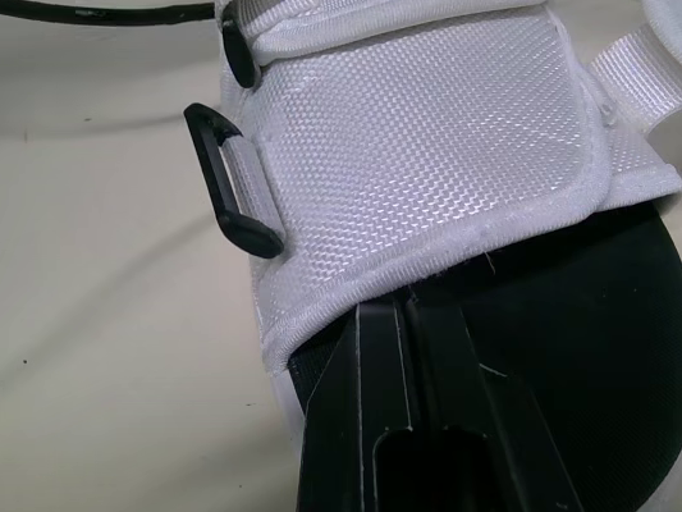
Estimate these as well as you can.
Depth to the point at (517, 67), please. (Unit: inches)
About 4.1 inches from the camera.

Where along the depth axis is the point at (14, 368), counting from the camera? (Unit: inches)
It's 4.6 inches away.

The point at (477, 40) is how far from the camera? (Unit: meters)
Estimated at 0.108 meters.

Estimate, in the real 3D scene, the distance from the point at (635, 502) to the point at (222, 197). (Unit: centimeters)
Roughly 9.0 centimeters in a straight line.

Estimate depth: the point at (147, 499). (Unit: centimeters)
Estimated at 9.3 centimeters.

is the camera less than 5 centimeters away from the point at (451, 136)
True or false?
False

